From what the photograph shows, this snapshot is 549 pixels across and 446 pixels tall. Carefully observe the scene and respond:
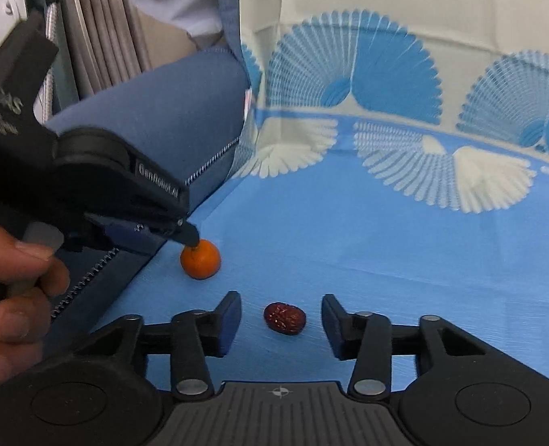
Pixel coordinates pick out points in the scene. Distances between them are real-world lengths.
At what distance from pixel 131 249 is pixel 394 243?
24.3cm

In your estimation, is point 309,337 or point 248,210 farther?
point 248,210

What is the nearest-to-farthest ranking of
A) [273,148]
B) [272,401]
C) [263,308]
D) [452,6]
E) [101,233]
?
1. [272,401]
2. [101,233]
3. [263,308]
4. [452,6]
5. [273,148]

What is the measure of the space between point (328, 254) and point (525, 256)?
0.696 ft

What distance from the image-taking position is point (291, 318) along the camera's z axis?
0.714 ft

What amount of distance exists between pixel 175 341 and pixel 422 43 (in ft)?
1.459

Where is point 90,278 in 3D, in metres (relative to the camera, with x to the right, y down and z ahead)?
(-0.175, 0.052, 0.245)

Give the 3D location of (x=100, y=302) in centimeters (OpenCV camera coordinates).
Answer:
(-17.2, 7.7, 25.6)

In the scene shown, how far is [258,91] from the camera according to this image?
0.446 meters

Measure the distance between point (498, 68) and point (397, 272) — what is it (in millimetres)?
330

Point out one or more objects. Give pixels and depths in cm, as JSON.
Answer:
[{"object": "mandarin", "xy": [200, 259], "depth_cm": 27.0}, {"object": "dark red date", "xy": [284, 317], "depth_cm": 21.9}]

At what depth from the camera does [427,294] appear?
0.229 metres

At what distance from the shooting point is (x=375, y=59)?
0.367 meters

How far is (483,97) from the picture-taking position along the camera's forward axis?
32.3 cm

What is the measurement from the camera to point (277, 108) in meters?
0.451

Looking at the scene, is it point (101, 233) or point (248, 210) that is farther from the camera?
point (248, 210)

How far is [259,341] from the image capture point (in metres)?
0.224

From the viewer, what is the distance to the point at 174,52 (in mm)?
726
